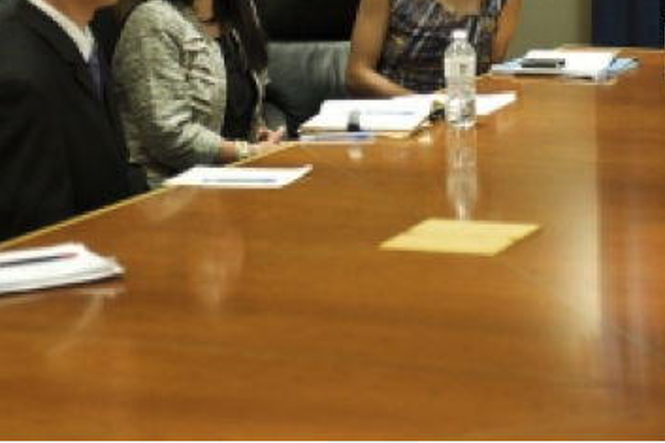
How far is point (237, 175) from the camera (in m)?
3.246
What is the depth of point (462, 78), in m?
3.893
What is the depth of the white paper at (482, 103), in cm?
410.5
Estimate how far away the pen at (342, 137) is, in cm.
371.9
